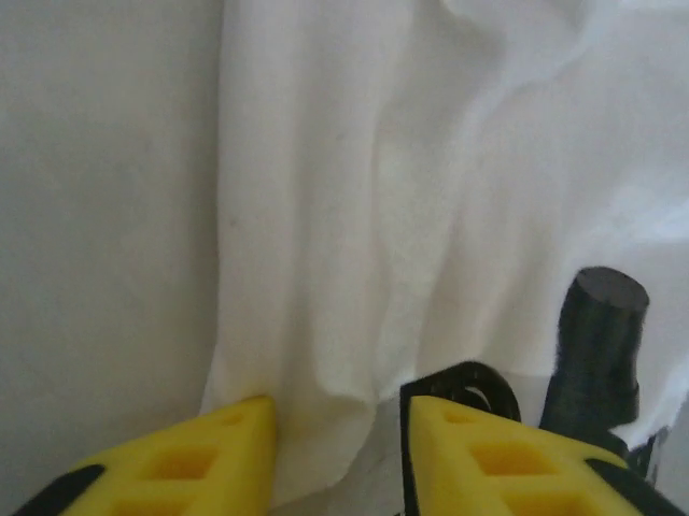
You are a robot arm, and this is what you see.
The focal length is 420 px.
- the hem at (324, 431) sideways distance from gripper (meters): 0.004 to the left
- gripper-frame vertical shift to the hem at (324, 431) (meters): 0.006 down
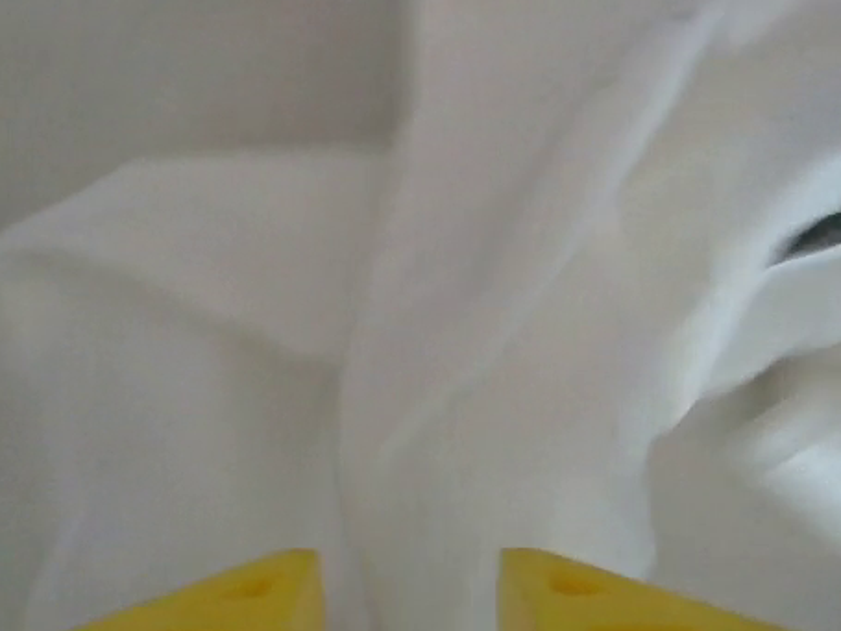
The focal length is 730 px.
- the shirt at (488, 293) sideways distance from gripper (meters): 0.028 to the right
